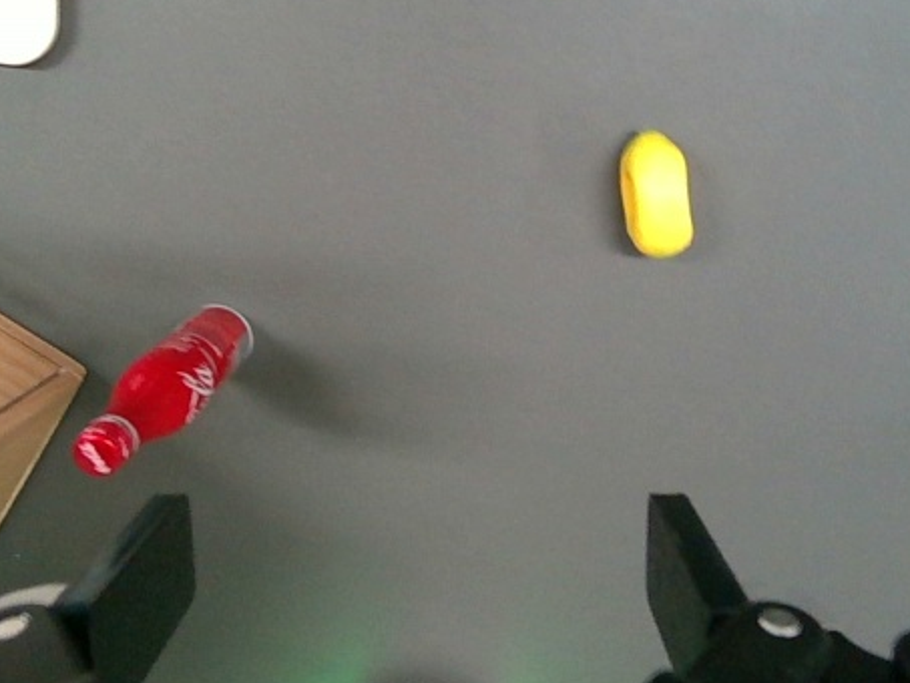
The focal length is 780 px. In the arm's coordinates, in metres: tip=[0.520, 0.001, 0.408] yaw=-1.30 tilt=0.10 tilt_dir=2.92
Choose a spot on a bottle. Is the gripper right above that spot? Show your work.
Bottle: at (171, 382)
Spot straight below the gripper: (474, 195)
Gap right in the image ≈ -0.186 m
Gap up in the image ≈ -0.097 m
Image right, in the arm's axes = (cos(yaw), sin(yaw)) = (cos(-1.30), sin(-1.30)) = (0.267, -0.964)
Image up, in the arm's axes = (-sin(yaw), cos(yaw)) = (0.964, 0.267)
Move = gap right * image right + gap up * image up = -0.186 * (0.267, -0.964) + (-0.097) * (0.964, 0.267) = (-0.143, 0.153) m
Target = tip + move = (0.520, 0.001) + (-0.143, 0.153) = (0.377, 0.154) m
Distance to move = sqrt((-0.143)^2 + 0.153^2) = 0.209 m
Lined up (within 0.02 m)? 0.209 >= 0.02, so no
